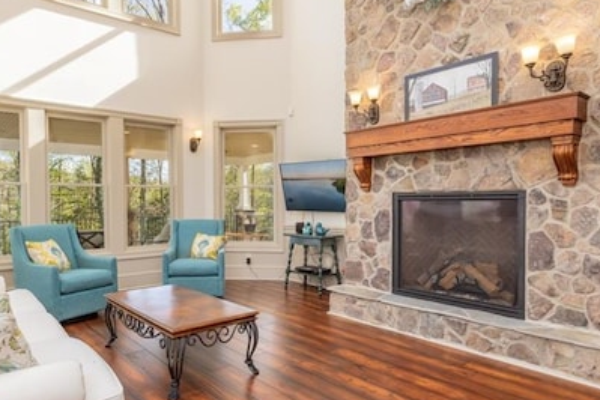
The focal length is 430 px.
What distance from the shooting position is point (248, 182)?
6187 millimetres

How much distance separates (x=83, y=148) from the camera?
508 centimetres

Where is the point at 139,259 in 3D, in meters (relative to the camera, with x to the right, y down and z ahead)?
(-2.13, 0.79, 5.45)

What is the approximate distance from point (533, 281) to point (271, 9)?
473 centimetres

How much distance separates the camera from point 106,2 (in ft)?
17.0

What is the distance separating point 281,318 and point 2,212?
10.8 feet

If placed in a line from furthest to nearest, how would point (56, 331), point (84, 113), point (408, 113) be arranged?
point (84, 113), point (408, 113), point (56, 331)

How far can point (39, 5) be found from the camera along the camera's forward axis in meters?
4.62

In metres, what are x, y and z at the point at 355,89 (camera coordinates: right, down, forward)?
(0.53, -1.10, 4.44)

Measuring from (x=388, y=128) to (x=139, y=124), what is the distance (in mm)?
3332

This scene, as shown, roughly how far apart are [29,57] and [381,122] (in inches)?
152

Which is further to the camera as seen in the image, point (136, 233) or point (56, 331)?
point (136, 233)

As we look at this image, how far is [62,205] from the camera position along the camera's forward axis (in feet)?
16.1

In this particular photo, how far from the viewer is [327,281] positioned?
5.63 metres

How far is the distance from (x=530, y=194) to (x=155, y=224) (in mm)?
4372

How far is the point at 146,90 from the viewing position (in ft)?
18.0

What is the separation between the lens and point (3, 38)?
435 centimetres

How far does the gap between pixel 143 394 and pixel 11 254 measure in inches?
109

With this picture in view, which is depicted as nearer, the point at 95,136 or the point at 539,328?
the point at 539,328

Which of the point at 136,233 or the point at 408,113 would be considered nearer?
the point at 408,113

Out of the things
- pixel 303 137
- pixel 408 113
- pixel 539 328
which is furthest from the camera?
pixel 303 137

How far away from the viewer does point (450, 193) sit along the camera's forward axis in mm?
3785

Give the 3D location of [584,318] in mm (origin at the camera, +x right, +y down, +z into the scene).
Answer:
(1891, 803, 3135)
